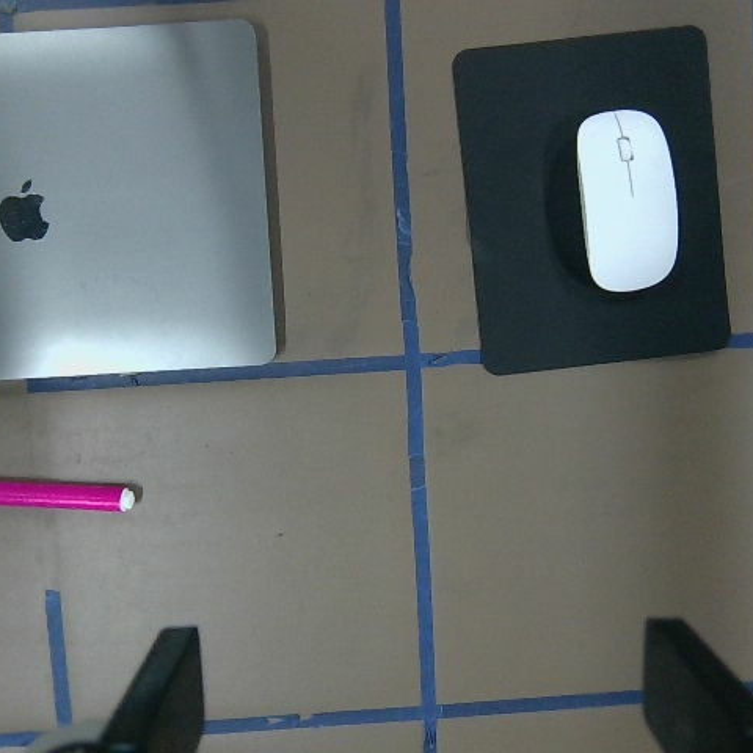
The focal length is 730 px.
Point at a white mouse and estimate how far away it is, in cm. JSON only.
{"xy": [623, 157], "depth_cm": 43.9}
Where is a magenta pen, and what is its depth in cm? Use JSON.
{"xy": [104, 498], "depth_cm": 46.1}
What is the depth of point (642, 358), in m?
0.473
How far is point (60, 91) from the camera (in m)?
0.442
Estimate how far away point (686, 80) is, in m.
0.458
